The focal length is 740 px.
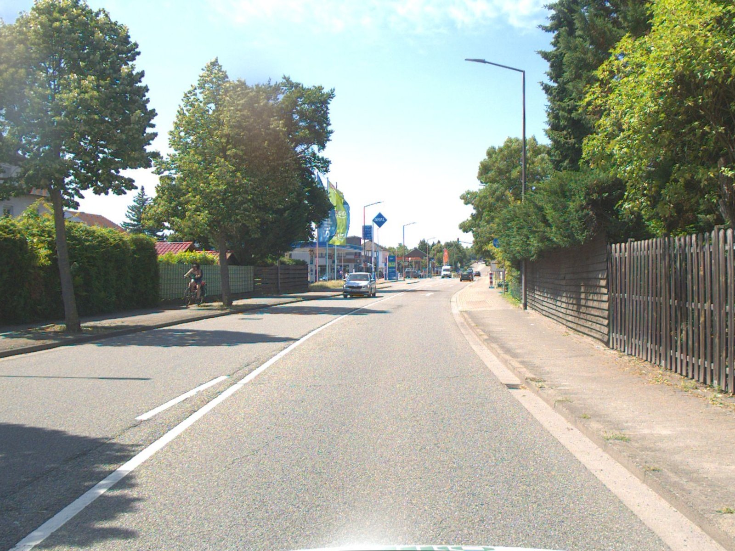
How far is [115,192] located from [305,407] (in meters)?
12.3

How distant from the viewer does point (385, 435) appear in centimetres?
681

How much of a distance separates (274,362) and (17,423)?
17.3 ft

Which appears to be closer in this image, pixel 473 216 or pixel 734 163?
pixel 734 163

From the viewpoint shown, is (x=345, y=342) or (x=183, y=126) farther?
(x=183, y=126)

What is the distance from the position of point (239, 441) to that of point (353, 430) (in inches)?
41.7

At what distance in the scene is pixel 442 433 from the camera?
6946 millimetres

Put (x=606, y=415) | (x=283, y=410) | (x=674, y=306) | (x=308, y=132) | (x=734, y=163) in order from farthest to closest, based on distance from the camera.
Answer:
(x=308, y=132) > (x=674, y=306) > (x=734, y=163) > (x=283, y=410) > (x=606, y=415)

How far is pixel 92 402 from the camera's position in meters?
8.30

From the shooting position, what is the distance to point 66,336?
15588 millimetres

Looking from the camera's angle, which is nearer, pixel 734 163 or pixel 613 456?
pixel 613 456

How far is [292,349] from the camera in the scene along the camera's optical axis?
1423 cm

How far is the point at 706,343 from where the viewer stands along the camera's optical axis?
914 cm

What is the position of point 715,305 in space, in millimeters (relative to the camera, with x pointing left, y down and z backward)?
(-4242, 346, -8899)

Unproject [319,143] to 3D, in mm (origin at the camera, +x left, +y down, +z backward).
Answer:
(3846, -10088, -59595)

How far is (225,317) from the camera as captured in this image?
23.9 meters

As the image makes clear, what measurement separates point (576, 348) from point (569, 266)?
488 centimetres

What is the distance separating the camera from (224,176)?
92.6 feet

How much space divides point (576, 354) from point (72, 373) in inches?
314

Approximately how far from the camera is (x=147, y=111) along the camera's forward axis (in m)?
17.4

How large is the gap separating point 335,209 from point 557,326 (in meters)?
54.4

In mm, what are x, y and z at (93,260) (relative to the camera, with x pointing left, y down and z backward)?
(8629, -461, -23703)

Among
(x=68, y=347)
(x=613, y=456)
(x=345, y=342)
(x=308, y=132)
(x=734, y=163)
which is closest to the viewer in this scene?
(x=613, y=456)
